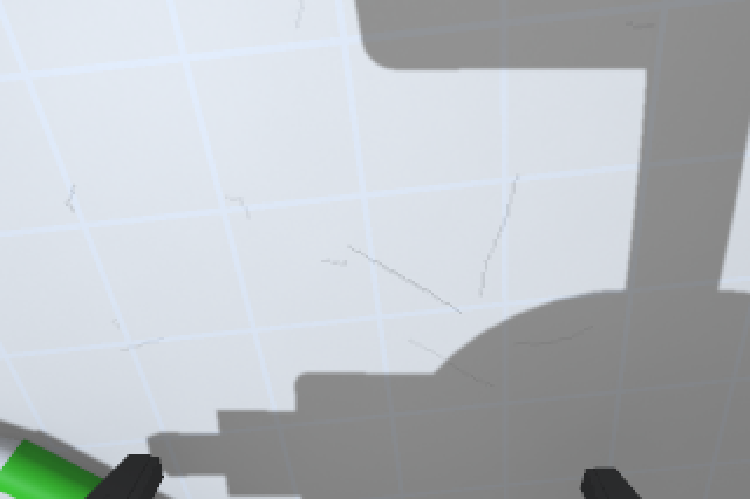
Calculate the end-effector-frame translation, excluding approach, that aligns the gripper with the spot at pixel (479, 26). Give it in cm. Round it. Right by 2 cm, up by 8 cm
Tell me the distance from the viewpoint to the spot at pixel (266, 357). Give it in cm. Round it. 10 cm
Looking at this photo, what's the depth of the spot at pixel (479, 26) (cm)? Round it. 8 cm
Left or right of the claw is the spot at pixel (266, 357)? Left
